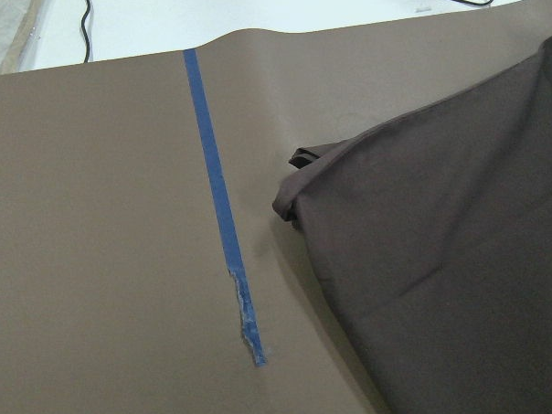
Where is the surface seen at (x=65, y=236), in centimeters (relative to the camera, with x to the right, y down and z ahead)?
(-13.3, 1.8, 26.9)

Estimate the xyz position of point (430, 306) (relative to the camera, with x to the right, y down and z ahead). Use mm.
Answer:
(92, 59, 254)

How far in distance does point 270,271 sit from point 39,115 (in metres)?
0.21

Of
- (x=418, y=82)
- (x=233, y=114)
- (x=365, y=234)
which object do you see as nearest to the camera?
(x=365, y=234)

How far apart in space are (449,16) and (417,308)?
27.9 cm

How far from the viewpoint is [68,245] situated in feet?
0.87

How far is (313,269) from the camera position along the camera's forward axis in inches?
10.08

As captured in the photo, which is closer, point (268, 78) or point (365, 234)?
point (365, 234)

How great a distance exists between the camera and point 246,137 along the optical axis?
1.020ft

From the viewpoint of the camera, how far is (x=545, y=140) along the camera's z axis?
0.32 metres

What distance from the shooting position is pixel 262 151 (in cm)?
30.5

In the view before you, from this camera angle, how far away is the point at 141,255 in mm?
264

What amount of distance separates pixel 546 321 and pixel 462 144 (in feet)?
0.43

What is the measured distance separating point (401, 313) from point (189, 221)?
5.62 inches

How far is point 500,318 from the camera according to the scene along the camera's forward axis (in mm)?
251

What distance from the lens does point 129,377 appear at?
23.0 centimetres

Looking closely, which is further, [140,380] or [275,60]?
[275,60]

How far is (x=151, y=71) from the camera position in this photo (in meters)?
0.34

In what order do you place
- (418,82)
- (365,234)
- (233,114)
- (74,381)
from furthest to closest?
(418,82), (233,114), (365,234), (74,381)

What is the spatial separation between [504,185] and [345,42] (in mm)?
175

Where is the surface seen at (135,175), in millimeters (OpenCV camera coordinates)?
(-96, -22, 292)

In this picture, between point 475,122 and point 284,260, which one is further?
point 475,122

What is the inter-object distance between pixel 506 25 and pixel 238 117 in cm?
26.4
